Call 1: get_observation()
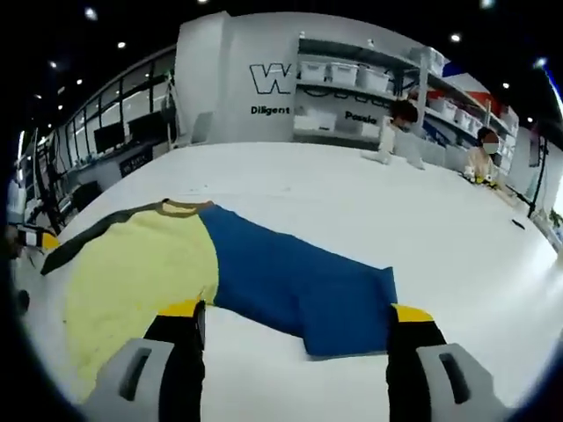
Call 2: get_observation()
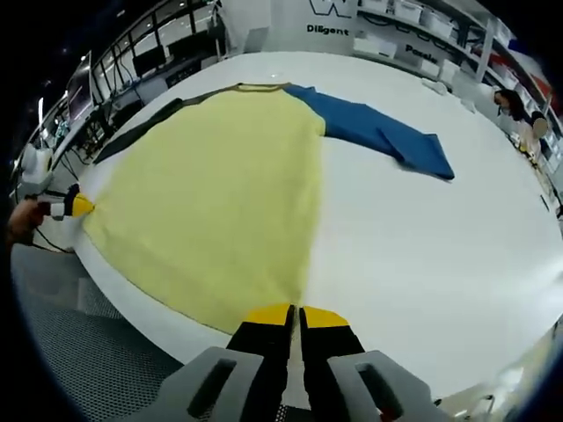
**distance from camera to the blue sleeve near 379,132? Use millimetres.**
231 mm

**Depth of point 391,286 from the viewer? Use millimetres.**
128 mm

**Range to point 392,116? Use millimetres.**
270 mm

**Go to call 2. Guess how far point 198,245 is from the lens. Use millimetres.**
148 mm

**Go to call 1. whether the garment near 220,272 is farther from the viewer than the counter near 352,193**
no

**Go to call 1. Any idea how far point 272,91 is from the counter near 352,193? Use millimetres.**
2342 mm

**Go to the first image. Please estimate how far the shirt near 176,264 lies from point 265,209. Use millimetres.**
182 mm

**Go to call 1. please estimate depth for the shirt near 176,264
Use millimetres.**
207 mm

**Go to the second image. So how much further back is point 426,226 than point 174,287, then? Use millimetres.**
26 mm

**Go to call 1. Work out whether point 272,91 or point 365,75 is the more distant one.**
point 272,91

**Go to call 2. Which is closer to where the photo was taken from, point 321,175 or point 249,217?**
point 249,217

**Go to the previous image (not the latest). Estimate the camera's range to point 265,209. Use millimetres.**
334 mm

